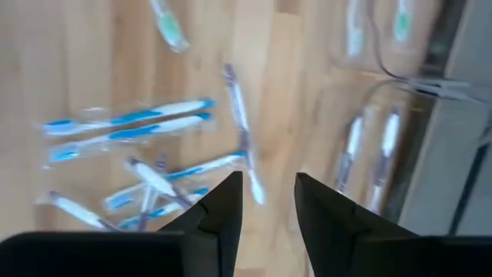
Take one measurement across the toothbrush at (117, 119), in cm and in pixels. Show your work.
Actual size ≈ 19.1 cm
Opposite edges: (44, 130), (213, 105)
Size in pixels = √((213 − 44)² + (130 − 105)²) = 171 px
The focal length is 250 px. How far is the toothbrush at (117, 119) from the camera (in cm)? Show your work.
Depth = focal length × actual size ÷ size in pixels = 250 × 19.1 ÷ 171 = 27.9 cm
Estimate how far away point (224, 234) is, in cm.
6.5
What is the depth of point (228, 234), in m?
0.07
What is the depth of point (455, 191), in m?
0.41
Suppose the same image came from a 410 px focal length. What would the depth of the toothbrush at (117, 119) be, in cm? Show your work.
Depth = focal length × actual size ÷ size in pixels = 410 × 19.1 ÷ 171 = 45.8 cm
